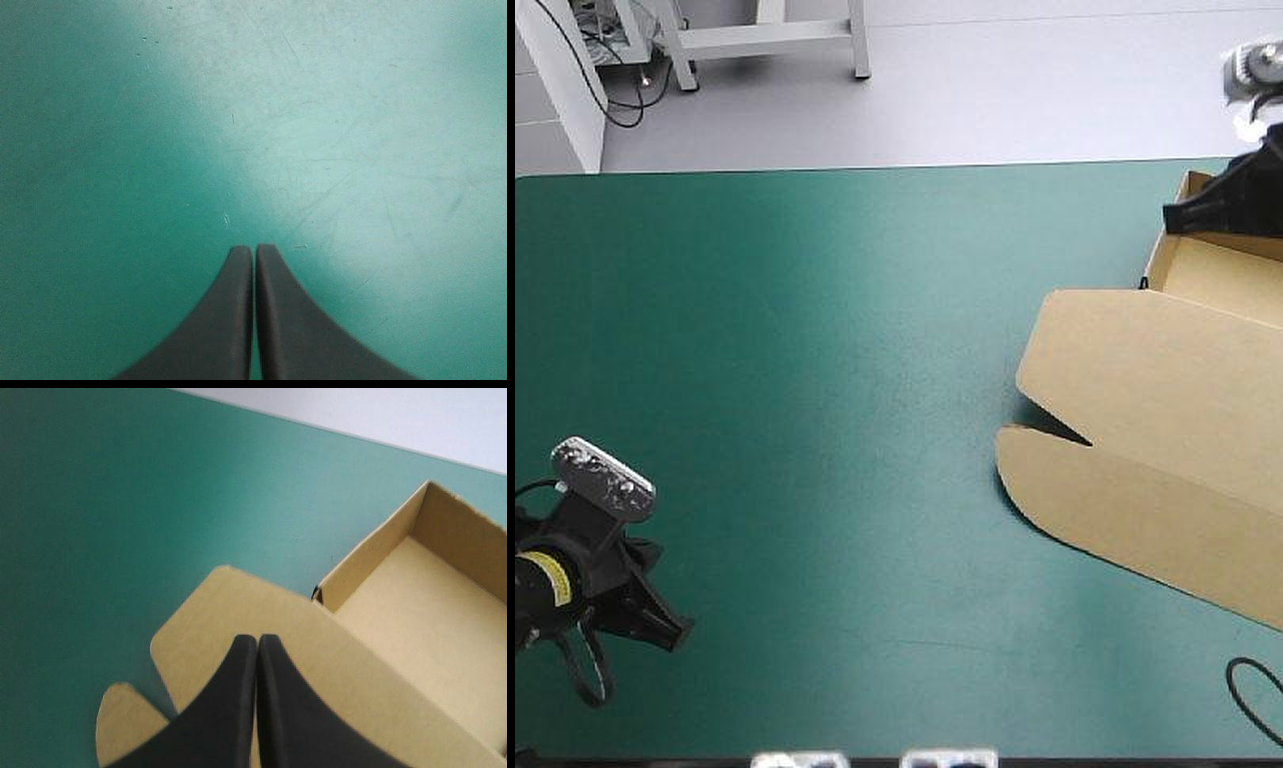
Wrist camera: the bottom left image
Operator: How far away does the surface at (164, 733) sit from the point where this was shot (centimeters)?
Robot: ~6.9 centimeters.
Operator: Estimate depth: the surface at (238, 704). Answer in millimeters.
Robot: ~80 millimeters.
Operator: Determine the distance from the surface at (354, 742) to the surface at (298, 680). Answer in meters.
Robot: ~0.025 meters.
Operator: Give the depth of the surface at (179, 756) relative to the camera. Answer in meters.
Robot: ~0.061 meters.
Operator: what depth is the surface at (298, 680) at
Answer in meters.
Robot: ~0.092 meters.
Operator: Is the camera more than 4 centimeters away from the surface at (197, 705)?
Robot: Yes.
